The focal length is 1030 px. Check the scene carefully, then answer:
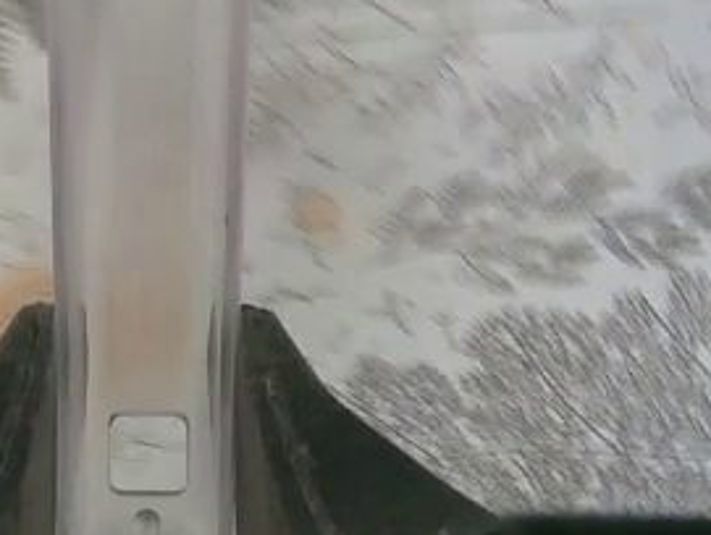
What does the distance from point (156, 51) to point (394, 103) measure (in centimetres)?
16.2

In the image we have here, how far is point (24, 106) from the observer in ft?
0.927

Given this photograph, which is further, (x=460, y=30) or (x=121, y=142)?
(x=460, y=30)

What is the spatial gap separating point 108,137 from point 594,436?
0.687 ft

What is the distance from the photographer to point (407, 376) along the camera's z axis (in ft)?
0.990

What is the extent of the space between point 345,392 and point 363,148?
0.230 ft

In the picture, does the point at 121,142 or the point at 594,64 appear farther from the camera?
the point at 594,64

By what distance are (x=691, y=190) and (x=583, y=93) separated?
0.127 feet

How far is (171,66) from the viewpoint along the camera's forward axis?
5.14 inches

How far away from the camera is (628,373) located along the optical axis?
0.995 ft

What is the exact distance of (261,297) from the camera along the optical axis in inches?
11.64

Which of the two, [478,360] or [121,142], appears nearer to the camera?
[121,142]

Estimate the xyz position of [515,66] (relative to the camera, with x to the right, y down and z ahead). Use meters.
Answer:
(0.042, -0.054, 0.286)

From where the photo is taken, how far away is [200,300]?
0.480 ft

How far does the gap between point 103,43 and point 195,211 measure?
0.027 metres

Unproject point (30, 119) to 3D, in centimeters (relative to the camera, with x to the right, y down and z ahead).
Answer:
(-9.3, -4.2, 28.3)

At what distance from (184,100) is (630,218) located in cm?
18.8

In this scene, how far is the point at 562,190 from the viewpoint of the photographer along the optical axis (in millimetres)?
293

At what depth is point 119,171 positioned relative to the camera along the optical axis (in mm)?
135

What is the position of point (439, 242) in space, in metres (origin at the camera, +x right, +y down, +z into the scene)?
(0.022, -0.007, 0.294)

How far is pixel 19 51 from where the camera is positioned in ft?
0.917
